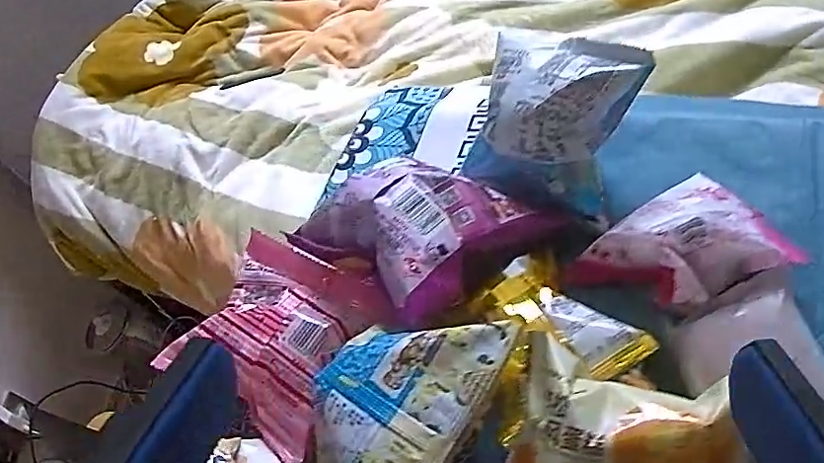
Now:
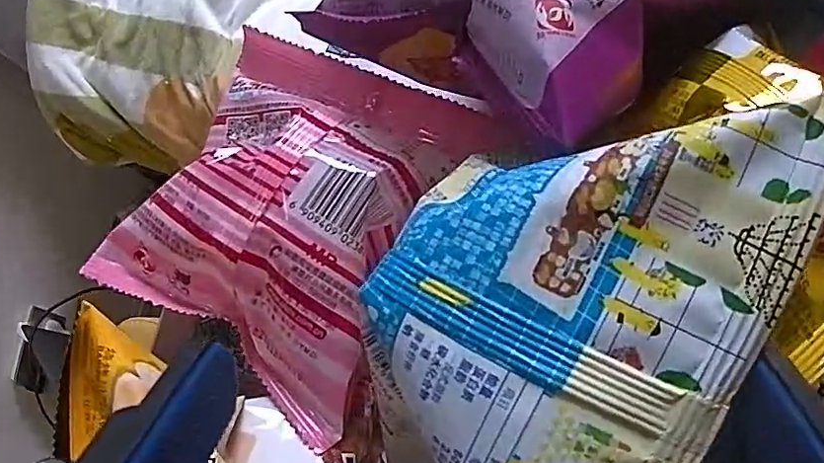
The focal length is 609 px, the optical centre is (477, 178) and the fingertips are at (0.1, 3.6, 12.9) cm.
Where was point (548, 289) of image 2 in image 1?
[388, 385]
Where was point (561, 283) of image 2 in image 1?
[393, 383]
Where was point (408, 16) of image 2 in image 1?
[346, 250]
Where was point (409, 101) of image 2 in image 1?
[346, 290]
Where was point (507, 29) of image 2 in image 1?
[390, 270]
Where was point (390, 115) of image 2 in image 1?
[334, 294]
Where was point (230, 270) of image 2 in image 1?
[248, 369]
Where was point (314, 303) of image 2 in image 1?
[293, 389]
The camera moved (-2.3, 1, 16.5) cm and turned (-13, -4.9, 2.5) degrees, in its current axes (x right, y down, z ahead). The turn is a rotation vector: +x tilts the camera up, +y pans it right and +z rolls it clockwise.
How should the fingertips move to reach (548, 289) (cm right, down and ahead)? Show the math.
In image 1: (388, 385)
Lens distortion: too large to triangulate
Depth by eye ≈ 11.1 cm
Right of the camera = (x − centre x) × depth / focal length = (548 − 477) × 11.1 / 609 = 1.3 cm
Down from the camera = (y − centre y) × depth / focal length = (289 − 178) × 11.1 / 609 = 2.0 cm
Offset = (right, down, depth) − fingertips = (1.3, 2.0, 11.1) − (0.1, 3.6, 12.9) = (1.2, -1.6, -1.8) cm
Between the fingers? no
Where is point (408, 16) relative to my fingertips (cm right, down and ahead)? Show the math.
In image 1: (346, 250)
Lens distortion: too large to triangulate
Depth by eye ≈ 17.1 cm
Right of the camera ≈ -2.0 cm
Down from the camera ≈ -4.7 cm
Offset = (right, down, depth) − fingertips = (-2.0, -4.7, 17.1) − (0.1, 3.6, 12.9) = (-2.1, -8.3, 4.2) cm
Between the fingers? no
